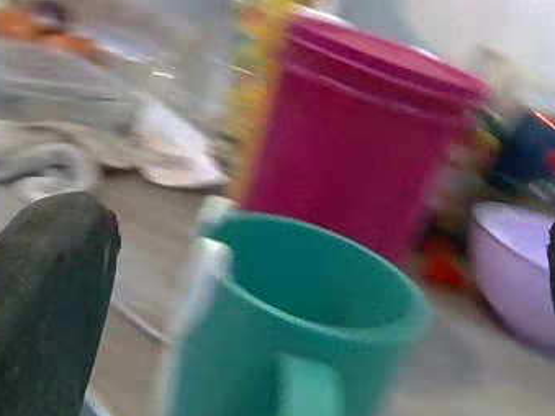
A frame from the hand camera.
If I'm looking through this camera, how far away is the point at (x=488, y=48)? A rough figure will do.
I'd estimate 0.63 m.
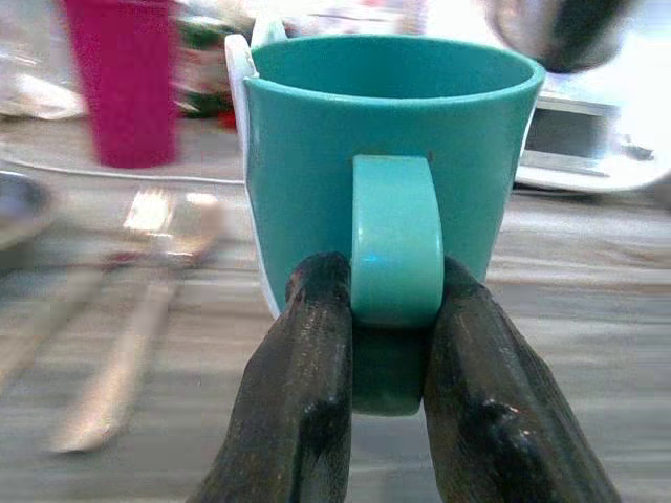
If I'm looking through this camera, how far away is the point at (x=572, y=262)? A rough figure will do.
I'd estimate 0.33 m.
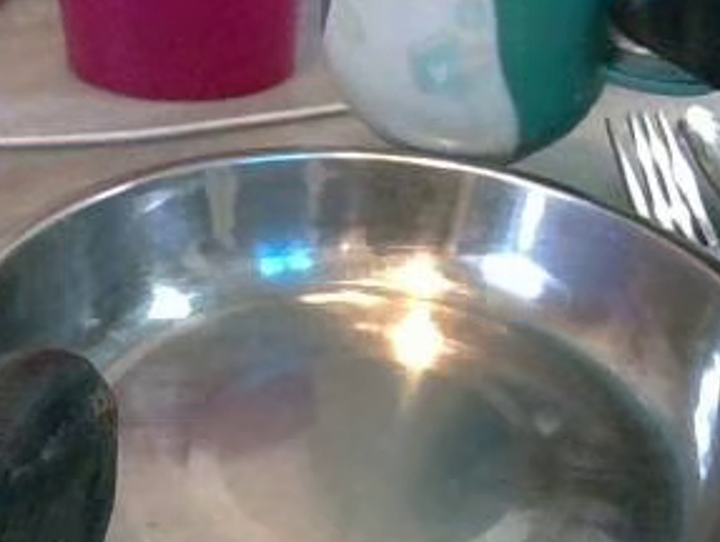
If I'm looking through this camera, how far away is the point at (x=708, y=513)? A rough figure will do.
I'd estimate 0.18 m.
